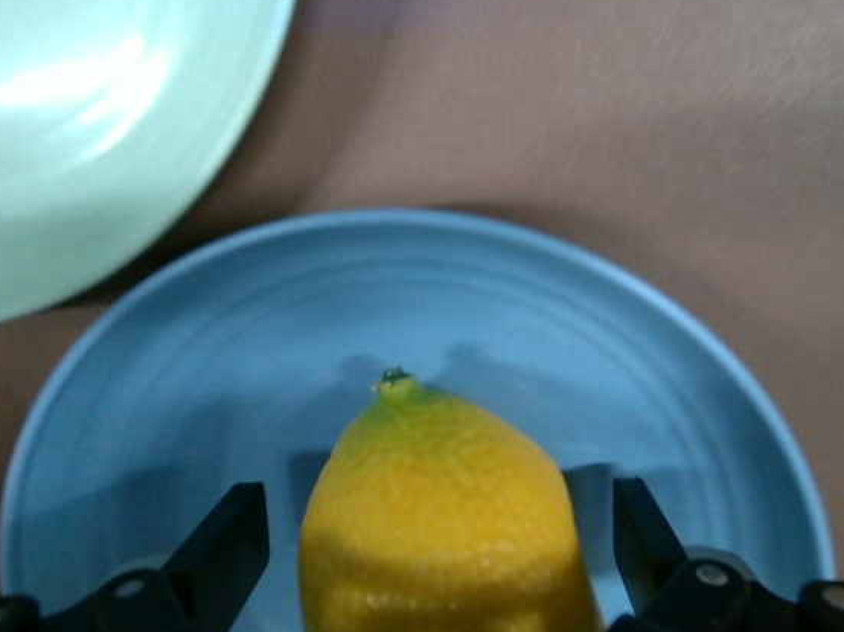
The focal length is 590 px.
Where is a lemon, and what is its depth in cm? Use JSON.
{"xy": [437, 530], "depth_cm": 10.5}
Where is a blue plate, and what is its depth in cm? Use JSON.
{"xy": [224, 376], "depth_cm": 14.6}
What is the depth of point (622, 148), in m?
0.138
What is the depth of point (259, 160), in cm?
14.5
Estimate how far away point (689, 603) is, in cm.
9.6
